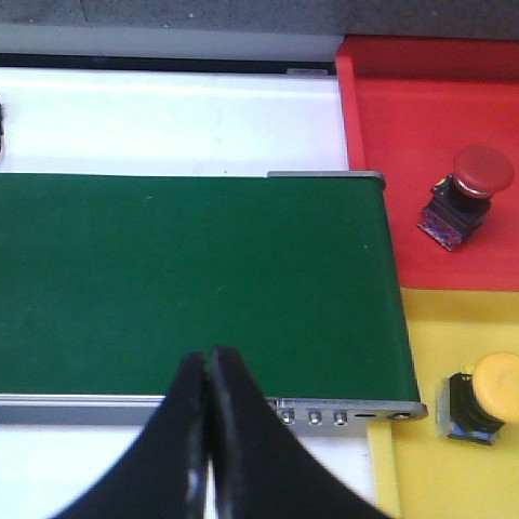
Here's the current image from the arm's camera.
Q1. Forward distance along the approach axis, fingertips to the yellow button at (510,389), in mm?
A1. 137

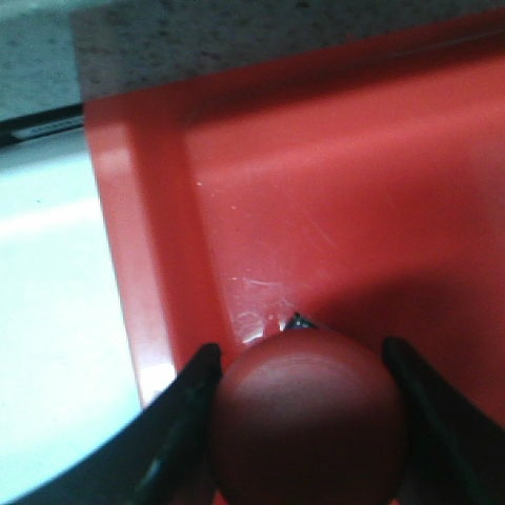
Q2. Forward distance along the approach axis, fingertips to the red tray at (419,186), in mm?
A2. 79

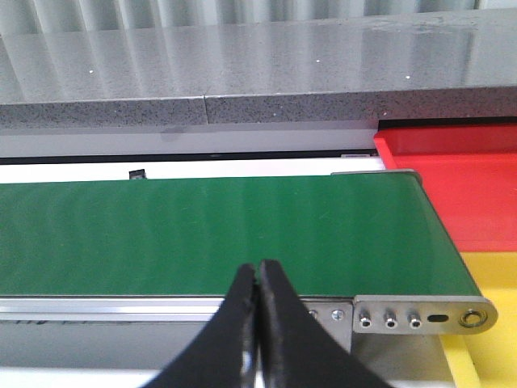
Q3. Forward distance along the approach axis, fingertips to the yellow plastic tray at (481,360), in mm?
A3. 113

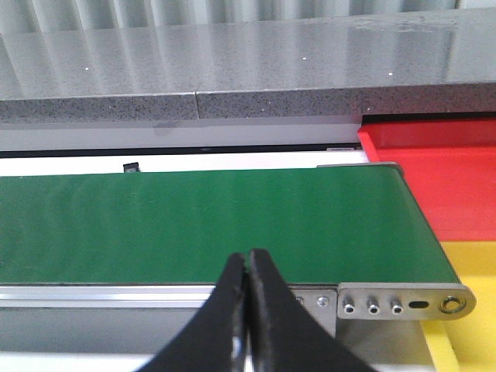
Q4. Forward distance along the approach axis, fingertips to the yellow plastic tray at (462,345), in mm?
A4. 114

